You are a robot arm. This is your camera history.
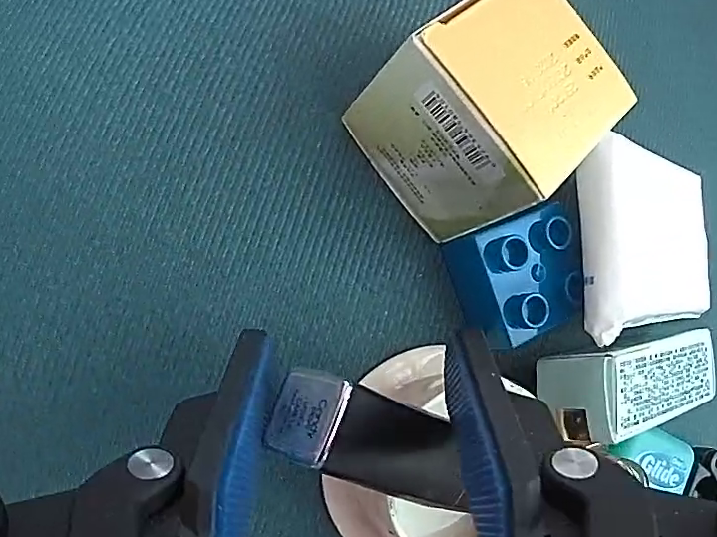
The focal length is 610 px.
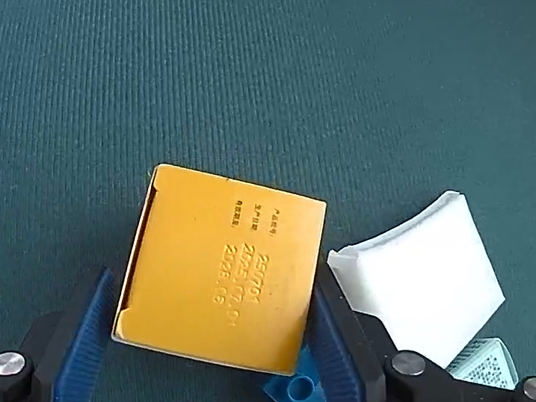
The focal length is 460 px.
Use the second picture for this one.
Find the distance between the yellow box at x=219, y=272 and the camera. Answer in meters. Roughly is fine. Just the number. 0.10
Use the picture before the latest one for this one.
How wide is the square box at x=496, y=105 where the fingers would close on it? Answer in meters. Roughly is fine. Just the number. 0.04
